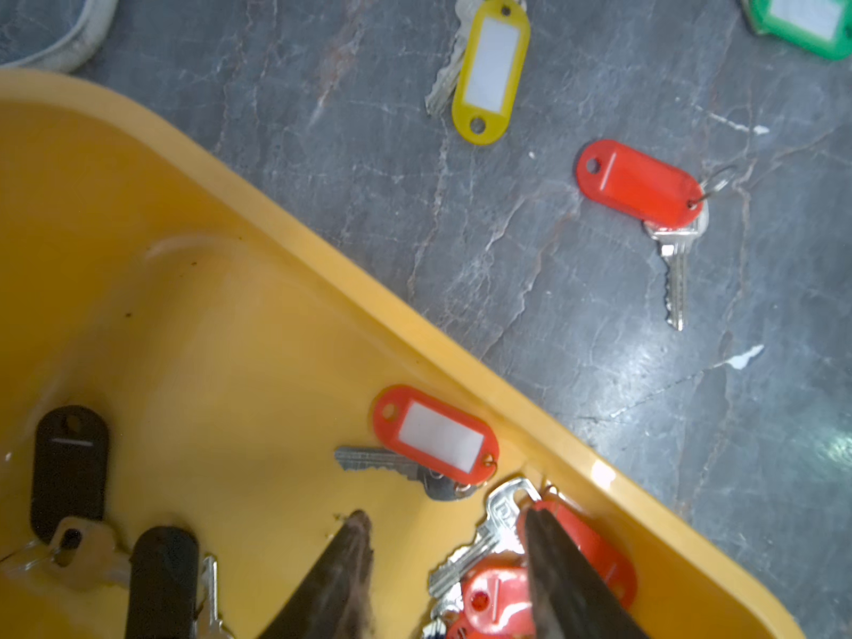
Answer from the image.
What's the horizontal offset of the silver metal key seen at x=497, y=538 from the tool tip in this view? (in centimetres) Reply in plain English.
1.8 cm right, approximately.
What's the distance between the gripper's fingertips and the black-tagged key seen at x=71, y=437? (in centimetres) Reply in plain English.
approx 13.6 cm
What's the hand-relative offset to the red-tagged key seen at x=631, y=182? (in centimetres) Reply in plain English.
Looks like 6.9 cm right, 7.1 cm up and 8.1 cm forward.
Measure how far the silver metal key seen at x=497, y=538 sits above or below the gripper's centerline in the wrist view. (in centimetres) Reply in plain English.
Go 3.9 cm down.
